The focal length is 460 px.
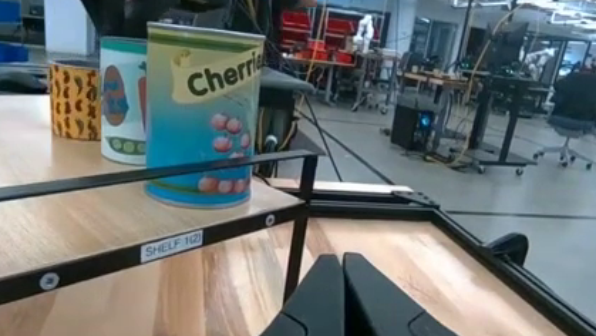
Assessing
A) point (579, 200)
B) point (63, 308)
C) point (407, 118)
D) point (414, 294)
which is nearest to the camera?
point (63, 308)

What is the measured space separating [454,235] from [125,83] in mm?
520

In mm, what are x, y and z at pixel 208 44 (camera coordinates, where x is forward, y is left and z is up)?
(247, 47, 65)

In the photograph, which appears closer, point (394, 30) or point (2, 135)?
point (2, 135)

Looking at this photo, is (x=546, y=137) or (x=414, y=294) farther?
(x=546, y=137)

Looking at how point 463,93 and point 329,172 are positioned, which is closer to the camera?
point 329,172

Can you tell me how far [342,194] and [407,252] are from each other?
0.185 metres

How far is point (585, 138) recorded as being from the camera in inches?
208.55

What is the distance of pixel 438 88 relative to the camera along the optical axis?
509.7 cm

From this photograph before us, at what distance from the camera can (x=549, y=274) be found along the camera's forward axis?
8.702ft

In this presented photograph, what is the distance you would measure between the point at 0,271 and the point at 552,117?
18.715 feet

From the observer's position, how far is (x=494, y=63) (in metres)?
4.932

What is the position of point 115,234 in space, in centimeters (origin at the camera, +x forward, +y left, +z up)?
(22.3, 8.9, -3.3)

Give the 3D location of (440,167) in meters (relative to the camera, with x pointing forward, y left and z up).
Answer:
(4.538, -1.402, 0.003)

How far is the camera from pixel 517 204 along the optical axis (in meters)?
3.715

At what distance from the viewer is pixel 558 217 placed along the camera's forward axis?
3.659 meters

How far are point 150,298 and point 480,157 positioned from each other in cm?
489.7

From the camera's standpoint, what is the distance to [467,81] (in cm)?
490.9

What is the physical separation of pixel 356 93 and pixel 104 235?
5.350 meters

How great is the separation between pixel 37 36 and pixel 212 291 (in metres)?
5.084

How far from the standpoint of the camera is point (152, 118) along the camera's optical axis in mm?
266

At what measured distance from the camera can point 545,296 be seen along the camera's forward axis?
505 mm

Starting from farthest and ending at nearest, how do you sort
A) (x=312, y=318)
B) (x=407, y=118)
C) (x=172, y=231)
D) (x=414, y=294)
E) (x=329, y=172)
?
(x=407, y=118), (x=329, y=172), (x=414, y=294), (x=172, y=231), (x=312, y=318)
